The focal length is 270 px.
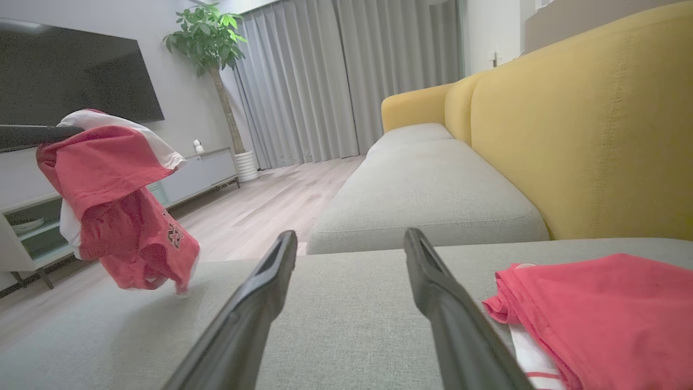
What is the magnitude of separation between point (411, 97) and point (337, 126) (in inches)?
52.86

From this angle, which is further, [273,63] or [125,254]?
[273,63]

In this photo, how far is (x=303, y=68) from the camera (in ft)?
11.549

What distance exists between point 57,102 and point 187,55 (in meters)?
1.598

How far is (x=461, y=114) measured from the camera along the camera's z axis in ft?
5.066

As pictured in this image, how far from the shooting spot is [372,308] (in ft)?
1.004

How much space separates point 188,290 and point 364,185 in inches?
23.35

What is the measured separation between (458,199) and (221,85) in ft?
11.577

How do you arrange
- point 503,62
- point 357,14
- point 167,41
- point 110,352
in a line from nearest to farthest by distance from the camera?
point 110,352, point 503,62, point 167,41, point 357,14

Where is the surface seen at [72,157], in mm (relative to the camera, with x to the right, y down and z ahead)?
(-303, -65, 283)

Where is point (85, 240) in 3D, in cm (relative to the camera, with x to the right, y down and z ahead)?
(-30.5, 2.7, 30.2)

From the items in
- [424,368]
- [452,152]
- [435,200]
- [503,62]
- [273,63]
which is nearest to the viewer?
[424,368]

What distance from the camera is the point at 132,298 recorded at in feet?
1.478

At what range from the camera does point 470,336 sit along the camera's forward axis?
6.5 cm

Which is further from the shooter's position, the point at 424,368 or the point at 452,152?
the point at 452,152

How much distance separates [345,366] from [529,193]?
0.657m

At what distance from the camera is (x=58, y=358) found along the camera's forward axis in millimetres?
335

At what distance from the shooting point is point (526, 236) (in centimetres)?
56.1

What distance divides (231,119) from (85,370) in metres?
3.551

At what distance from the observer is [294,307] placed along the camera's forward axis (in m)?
0.335

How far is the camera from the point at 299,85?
362.6 cm

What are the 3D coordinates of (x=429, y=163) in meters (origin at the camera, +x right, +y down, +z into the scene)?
(0.309, -0.201, 1.003)

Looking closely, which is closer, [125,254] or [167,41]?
[125,254]
